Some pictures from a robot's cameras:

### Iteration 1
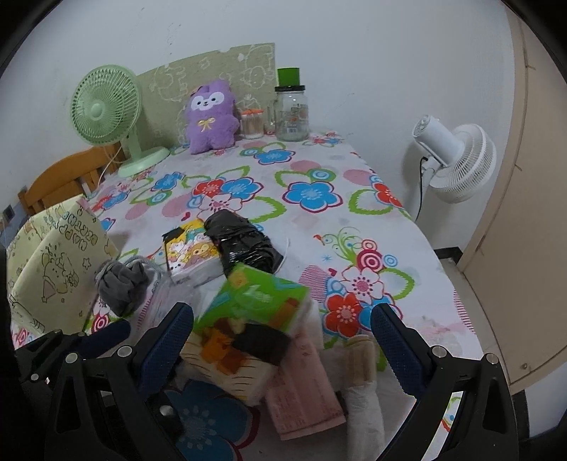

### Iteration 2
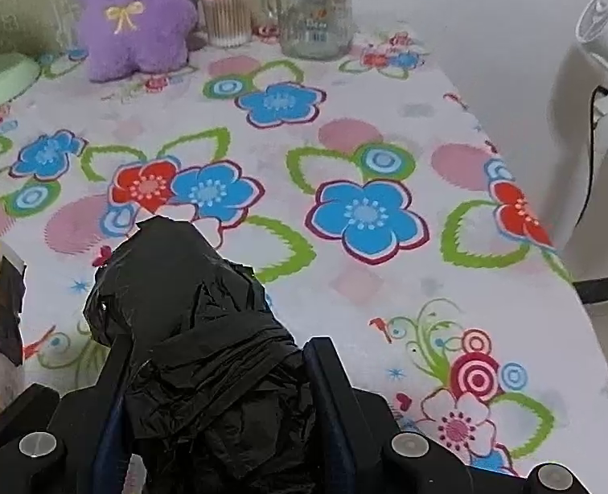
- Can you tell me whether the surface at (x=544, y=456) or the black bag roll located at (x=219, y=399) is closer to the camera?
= black bag roll located at (x=219, y=399)
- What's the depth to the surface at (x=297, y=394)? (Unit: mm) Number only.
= 100
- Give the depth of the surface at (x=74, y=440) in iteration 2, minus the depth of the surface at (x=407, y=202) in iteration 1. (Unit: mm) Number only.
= -718
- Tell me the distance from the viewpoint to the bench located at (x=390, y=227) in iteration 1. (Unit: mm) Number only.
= 235
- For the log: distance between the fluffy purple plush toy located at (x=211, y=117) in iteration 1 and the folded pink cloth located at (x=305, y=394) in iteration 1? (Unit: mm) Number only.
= 558
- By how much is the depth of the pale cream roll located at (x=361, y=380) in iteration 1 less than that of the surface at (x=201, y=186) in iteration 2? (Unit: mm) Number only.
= 253
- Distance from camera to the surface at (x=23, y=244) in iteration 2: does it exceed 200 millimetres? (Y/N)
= Y
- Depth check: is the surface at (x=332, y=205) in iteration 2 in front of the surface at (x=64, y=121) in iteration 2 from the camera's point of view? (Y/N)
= Y
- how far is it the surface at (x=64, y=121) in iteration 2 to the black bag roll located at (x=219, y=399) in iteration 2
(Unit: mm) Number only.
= 446
